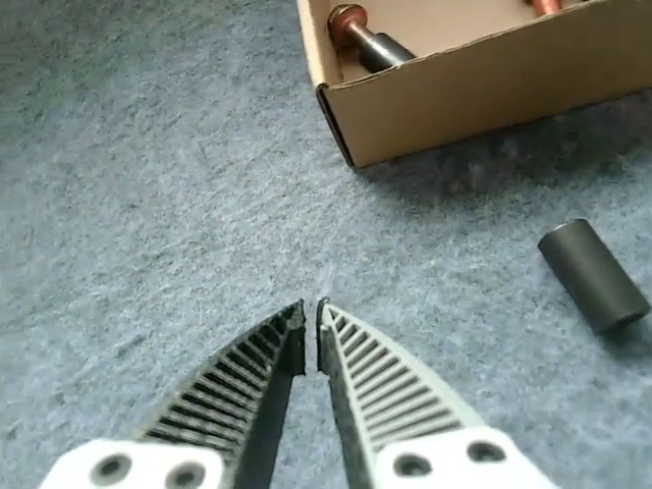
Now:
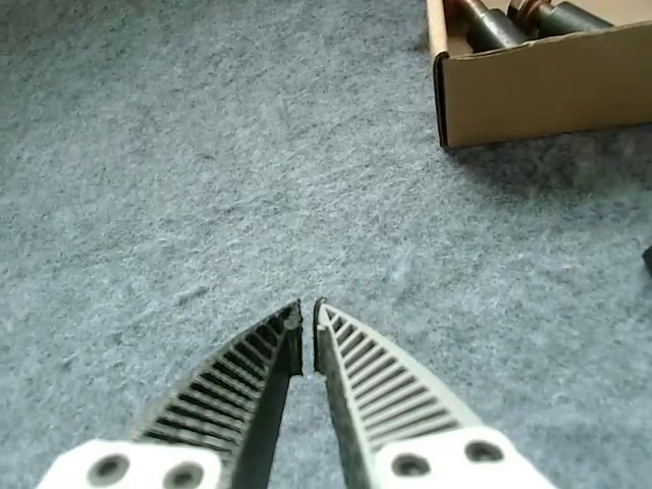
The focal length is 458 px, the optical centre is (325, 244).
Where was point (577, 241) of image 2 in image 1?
[481, 241]
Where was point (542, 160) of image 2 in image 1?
[441, 168]
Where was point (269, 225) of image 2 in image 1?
[198, 265]
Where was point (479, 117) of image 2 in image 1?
[375, 138]
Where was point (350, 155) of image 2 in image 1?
[268, 187]
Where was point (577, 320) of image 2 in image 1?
[490, 316]
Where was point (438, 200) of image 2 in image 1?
[352, 219]
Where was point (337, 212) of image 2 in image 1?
[261, 244]
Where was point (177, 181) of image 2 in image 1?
[105, 234]
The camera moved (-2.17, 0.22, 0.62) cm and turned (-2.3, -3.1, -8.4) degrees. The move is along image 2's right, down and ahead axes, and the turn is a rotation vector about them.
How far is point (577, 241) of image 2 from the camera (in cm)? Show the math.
Same point in image 1: (481, 241)
Lens distortion: small
Corrected for the turn = (481, 241) rotated by (2.3, 3.1, 8.4) degrees = (509, 248)
Shift in x = 509 - 577 = -68 px
Pixels from centre = 509 - 325 = 184 px
Depth = (focal length × move right - pixels from centre × move ahead) / shift = (458 × (-2.17) - 184 × 0.62) / (-68) = (-993.86 - 114.08) / (-68) = -1107.94 / (-68) = 16.3 cm
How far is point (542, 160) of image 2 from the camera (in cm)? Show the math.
Same point in image 1: (441, 168)
Lens distortion: small
Corrected for the turn = (441, 168) rotated by (2.3, 3.1, 8.4) degrees = (480, 168)
Shift in x = 480 - 542 = -62 px
Pixels from centre = 480 - 325 = 155 px
Depth = (focal length × move right - pixels from centre × move ahead) / shift = (458 × (-2.17) - 155 × 0.62) / (-62) = (-993.86 - 96.1) / (-62) = -1089.96 / (-62) = 17.6 cm
